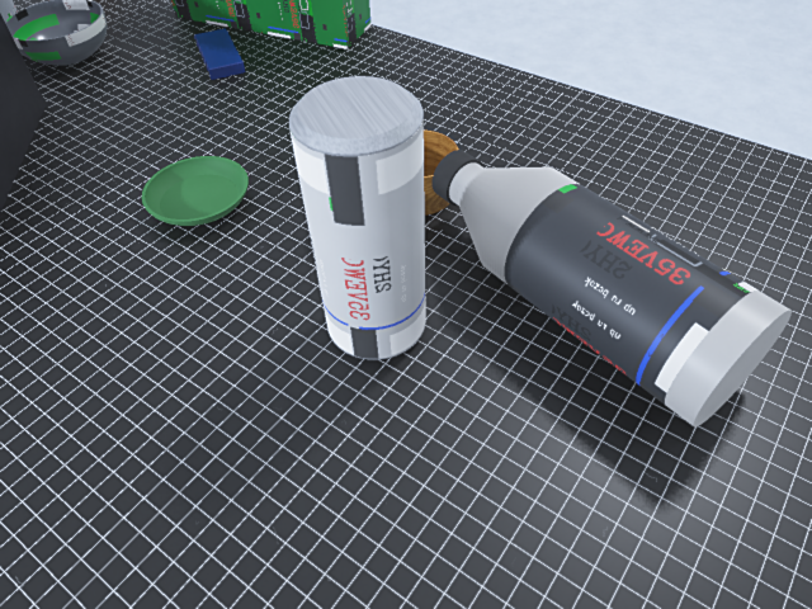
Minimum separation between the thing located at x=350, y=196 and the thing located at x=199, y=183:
4.1 inches
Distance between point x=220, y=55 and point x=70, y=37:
4.8 inches
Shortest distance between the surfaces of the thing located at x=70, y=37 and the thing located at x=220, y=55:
2.9 inches
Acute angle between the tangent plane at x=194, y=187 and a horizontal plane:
0°
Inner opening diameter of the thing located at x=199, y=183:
2.5 inches
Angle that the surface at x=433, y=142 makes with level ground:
87°
